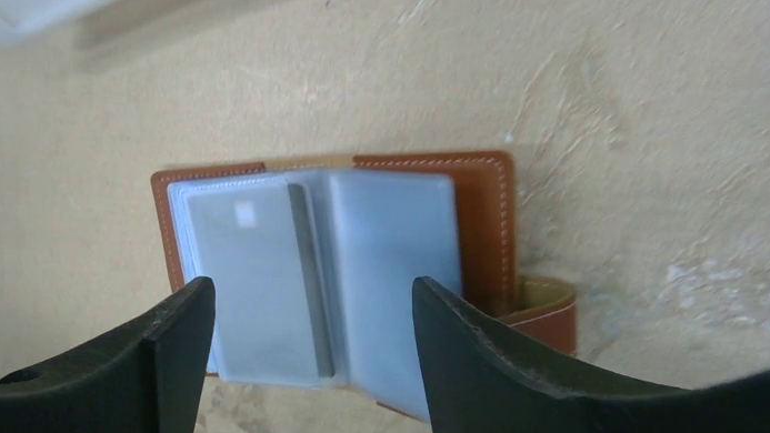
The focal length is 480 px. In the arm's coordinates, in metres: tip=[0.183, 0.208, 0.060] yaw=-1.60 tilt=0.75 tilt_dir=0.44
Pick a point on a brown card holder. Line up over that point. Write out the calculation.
Brown card holder: at (539, 319)
Spot straight below the gripper: (352, 255)
Gap right in the picture ~ 0.065 m
Gap up in the picture ~ -0.006 m
Picture right, in the arm's axes = (cos(yaw), sin(yaw)) = (cos(-1.60), sin(-1.60)) = (-0.029, -1.000)
Picture up, in the arm's axes = (-sin(yaw), cos(yaw)) = (1.000, -0.029)
Move = gap right * picture right + gap up * picture up = 0.065 * (-0.029, -1.000) + (-0.006) * (1.000, -0.029) = (-0.008, -0.065) m
Target = tip + move = (0.183, 0.208) + (-0.008, -0.065) = (0.175, 0.143) m
Distance to move = sqrt((-0.008)**2 + (-0.065)**2) = 0.065 m
Lined up before the move (within 0.02 m)? 0.065 >= 0.02, so no
